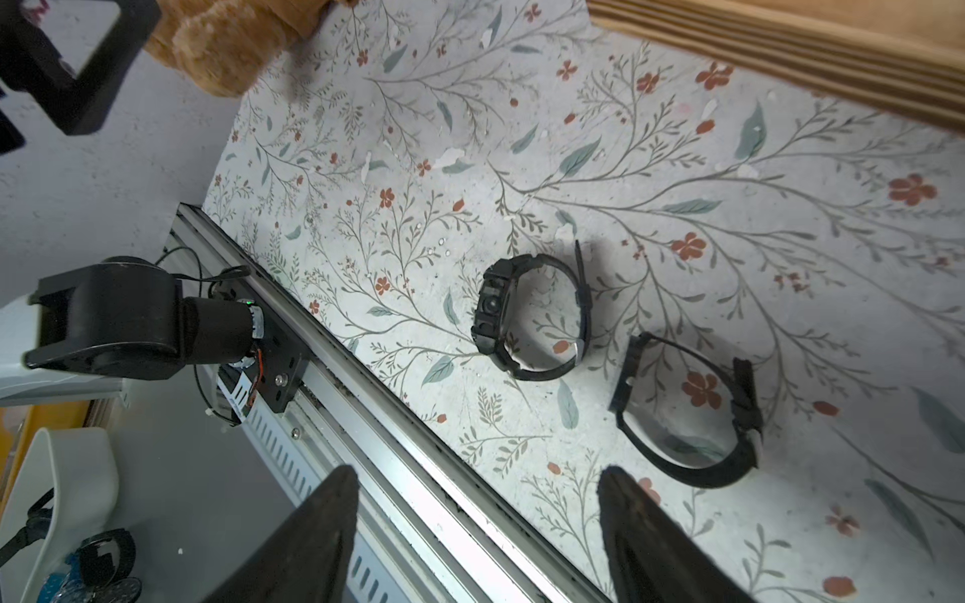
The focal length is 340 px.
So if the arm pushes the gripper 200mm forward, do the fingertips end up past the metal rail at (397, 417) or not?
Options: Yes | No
Yes
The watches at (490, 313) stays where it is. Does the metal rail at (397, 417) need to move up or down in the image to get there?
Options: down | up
up
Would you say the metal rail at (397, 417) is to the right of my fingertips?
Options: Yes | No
No
